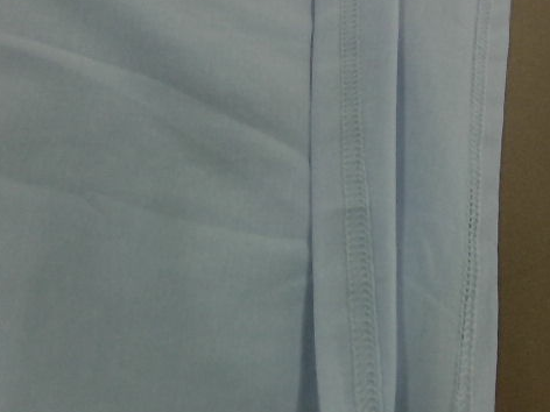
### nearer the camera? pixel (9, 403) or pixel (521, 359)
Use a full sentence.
The nearer to the camera, of pixel (9, 403) and pixel (521, 359), is pixel (9, 403).

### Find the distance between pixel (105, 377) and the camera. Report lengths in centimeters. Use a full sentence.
Along the camera's viewing axis, pixel (105, 377) is 17.3 cm out.

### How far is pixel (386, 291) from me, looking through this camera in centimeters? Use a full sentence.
Measured from the camera, pixel (386, 291) is 18.9 cm away.

